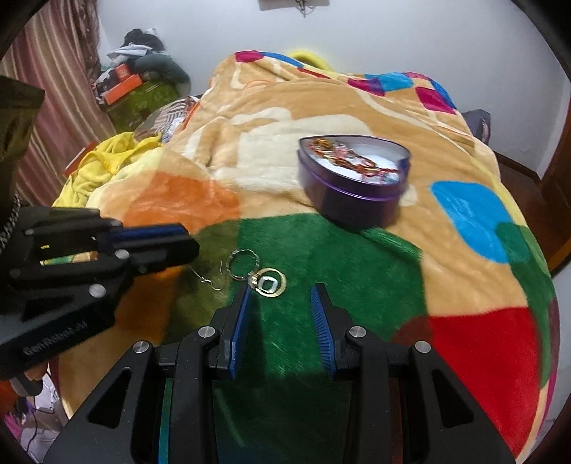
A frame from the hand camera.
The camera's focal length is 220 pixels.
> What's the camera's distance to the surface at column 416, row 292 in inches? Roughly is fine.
About 4 inches.
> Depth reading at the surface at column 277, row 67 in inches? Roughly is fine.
About 19 inches.
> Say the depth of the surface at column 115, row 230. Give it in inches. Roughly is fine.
About 4 inches.
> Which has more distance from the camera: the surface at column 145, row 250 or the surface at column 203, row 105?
The surface at column 203, row 105.
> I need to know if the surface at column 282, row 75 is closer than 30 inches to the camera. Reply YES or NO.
YES.
